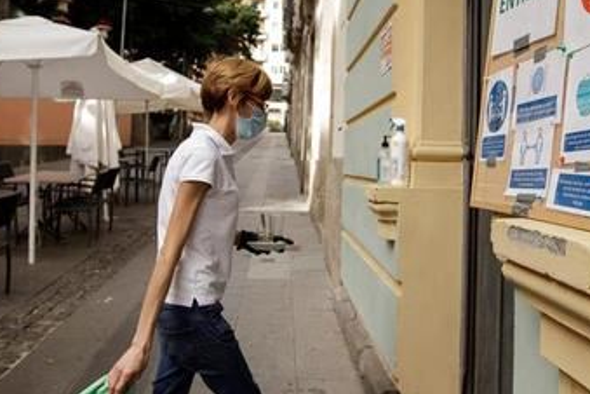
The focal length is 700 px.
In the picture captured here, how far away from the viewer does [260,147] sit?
38489mm

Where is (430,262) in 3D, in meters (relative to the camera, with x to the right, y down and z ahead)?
(0.69, 0.33, 3.54)

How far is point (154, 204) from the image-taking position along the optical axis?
1484 centimetres

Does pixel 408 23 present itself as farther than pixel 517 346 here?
Yes

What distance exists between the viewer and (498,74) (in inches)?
82.5

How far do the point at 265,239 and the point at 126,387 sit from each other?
3.70 ft

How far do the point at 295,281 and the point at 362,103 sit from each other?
2.98 m

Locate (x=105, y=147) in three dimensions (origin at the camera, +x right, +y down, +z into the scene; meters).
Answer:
(-2.99, -0.79, 11.13)

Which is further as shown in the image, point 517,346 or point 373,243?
point 373,243

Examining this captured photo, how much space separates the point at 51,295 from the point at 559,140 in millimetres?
6017

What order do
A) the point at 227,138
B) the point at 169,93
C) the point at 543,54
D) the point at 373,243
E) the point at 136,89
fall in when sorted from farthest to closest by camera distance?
the point at 169,93 > the point at 136,89 > the point at 373,243 > the point at 227,138 > the point at 543,54

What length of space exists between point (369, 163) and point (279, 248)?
5.19 feet

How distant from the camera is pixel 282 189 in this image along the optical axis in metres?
17.0

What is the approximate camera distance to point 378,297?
4.31 m

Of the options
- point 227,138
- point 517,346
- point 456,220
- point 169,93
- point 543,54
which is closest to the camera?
point 543,54

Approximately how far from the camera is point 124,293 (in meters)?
6.94

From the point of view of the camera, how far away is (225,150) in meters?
2.53

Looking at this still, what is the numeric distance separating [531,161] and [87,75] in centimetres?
757

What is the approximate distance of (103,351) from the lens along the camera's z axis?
516 centimetres

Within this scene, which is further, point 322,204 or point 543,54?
point 322,204

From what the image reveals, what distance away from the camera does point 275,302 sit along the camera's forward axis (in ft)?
22.1

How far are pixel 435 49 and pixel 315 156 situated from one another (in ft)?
24.6

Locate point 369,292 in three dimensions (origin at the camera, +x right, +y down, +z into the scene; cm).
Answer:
(50, 62, 469)
